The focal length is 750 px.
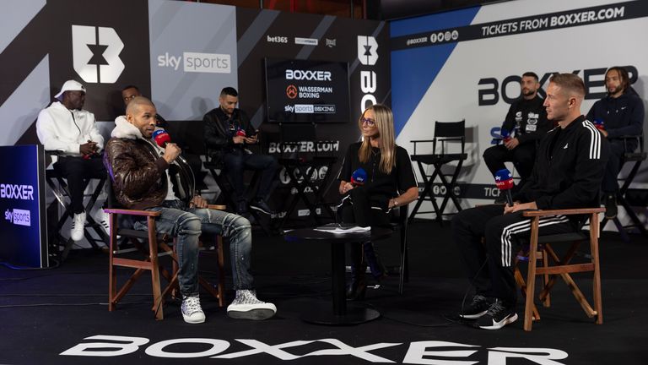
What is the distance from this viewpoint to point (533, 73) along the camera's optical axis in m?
7.36

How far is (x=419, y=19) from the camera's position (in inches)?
359

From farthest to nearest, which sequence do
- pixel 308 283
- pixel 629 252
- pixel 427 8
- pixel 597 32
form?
pixel 427 8 → pixel 597 32 → pixel 629 252 → pixel 308 283

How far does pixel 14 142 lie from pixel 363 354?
181 inches

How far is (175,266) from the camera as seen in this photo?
4.38 m

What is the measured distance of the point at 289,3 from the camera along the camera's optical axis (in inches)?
369

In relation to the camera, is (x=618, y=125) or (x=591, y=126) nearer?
(x=591, y=126)

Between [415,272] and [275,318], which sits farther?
[415,272]

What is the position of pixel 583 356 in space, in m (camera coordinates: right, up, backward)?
(1.09, -0.73, -3.17)

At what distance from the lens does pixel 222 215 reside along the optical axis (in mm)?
4234

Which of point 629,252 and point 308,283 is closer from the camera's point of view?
point 308,283

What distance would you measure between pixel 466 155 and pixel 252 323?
4.58m

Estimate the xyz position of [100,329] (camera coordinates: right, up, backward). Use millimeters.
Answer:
(-1138, -751, -3830)

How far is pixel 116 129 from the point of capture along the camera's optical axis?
411cm

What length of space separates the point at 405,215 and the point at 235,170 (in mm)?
3046

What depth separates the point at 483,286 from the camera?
3.86 metres

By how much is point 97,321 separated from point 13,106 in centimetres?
337

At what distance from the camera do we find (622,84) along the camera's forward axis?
670cm

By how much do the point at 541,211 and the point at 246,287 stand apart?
1.62 metres

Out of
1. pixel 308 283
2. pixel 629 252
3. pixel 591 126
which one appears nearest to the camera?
pixel 591 126

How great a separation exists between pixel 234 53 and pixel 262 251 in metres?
2.50

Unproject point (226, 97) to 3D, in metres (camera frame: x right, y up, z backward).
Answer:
(-0.96, 0.83, -7.38)

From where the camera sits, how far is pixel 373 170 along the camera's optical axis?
4.65 m
